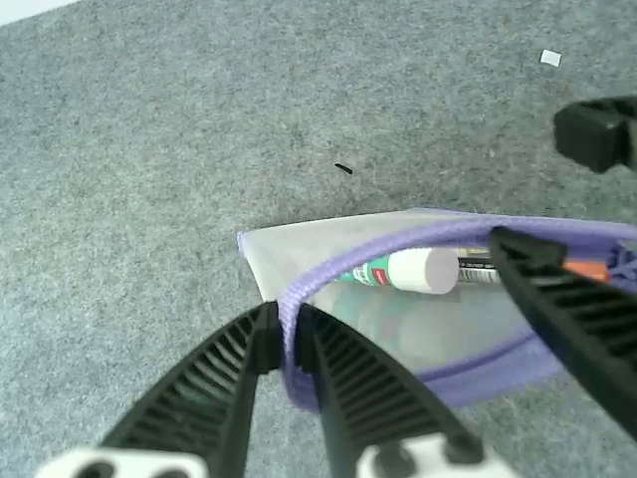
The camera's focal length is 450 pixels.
Less than 14 centimetres from the camera: is that where the spot at (422, 92) is? True or false? -> false
Less than 60 centimetres from the camera: is that where the spot at (402, 178) is? True or false? -> true
Less than 76 centimetres from the camera: is that where the spot at (325, 201) is? True or false? -> true
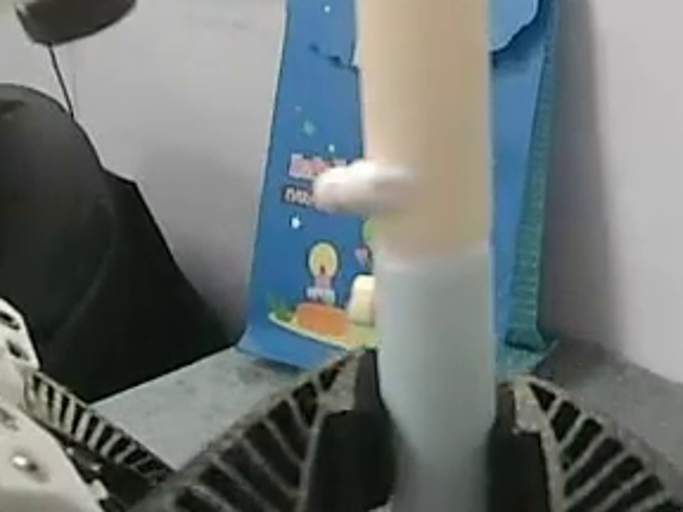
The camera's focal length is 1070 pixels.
Less than 20 centimetres from the camera: is that where the spot at (406, 318) is? True or false? -> true
Less than 100 centimetres from the camera: is that where the spot at (565, 86) is? True or false? -> true
Less than 15 centimetres from the camera: is that where the spot at (347, 482) is? True or false? -> true
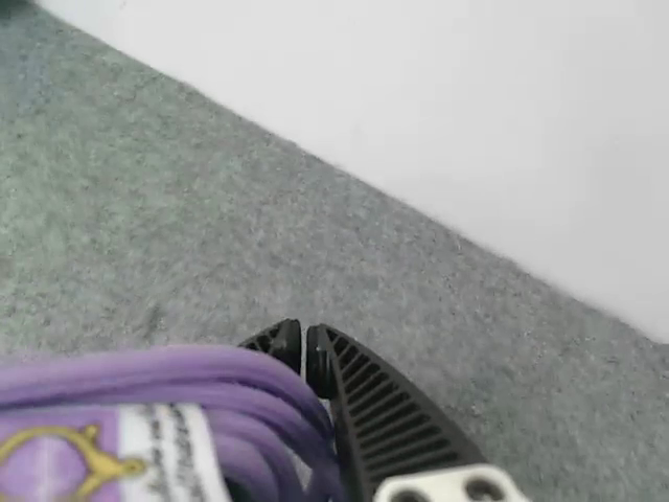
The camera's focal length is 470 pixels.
Less than 70 centimetres from the camera: is that where the spot at (128, 139) is? True or false? -> true
Less than 20 centimetres from the camera: is that where the spot at (356, 464) is? True or false? -> true
Less than 21 centimetres from the camera: is that where the spot at (246, 375) is? True or false? -> true
